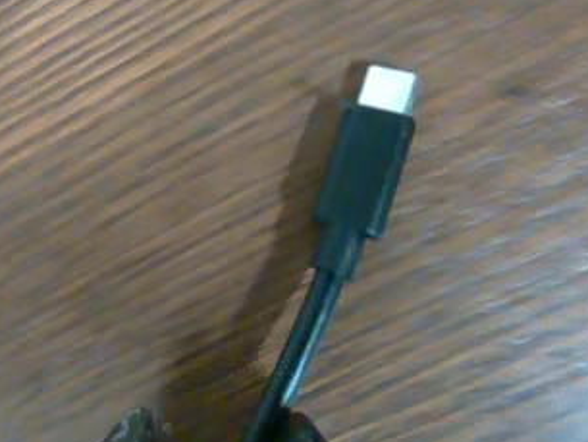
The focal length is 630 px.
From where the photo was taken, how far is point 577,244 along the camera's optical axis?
3.97 inches

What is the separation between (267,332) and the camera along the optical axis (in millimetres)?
103

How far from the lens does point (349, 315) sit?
0.336 ft

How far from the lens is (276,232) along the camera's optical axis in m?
0.103

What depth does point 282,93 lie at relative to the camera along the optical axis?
0.337ft

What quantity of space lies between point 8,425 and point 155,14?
76mm

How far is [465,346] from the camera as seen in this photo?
10.2 centimetres

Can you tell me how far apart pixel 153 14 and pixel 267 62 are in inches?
0.84

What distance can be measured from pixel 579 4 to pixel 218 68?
0.057 meters

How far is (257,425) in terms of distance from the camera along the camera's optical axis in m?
0.091

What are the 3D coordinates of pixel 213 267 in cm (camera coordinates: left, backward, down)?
(1.4, -10.3, 0.8)

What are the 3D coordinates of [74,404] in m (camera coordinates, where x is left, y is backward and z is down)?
(0.038, -0.104, 0.032)

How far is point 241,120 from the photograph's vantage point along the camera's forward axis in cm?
10.3

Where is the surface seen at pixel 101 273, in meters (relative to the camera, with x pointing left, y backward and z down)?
(0.033, -0.104, 0.009)

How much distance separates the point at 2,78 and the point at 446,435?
95mm

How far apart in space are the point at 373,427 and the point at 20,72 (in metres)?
0.084

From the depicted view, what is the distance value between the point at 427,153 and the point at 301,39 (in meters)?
0.027

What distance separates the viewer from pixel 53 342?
104 mm
